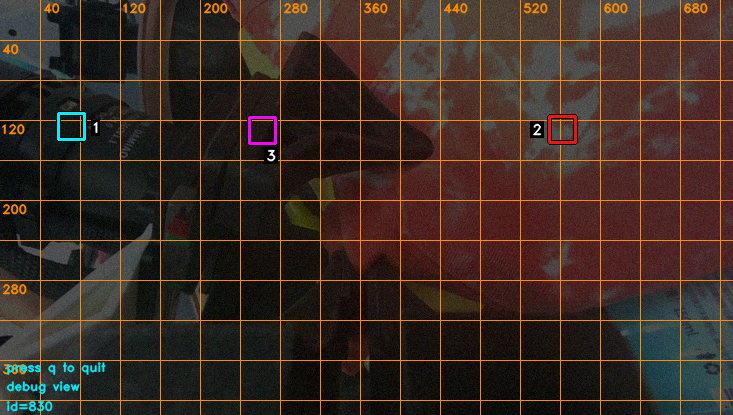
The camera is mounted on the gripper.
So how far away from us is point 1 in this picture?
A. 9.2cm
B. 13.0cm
B. 13.0cm
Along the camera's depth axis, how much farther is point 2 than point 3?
2.2cm
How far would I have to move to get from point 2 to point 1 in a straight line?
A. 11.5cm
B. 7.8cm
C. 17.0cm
C. 17.0cm
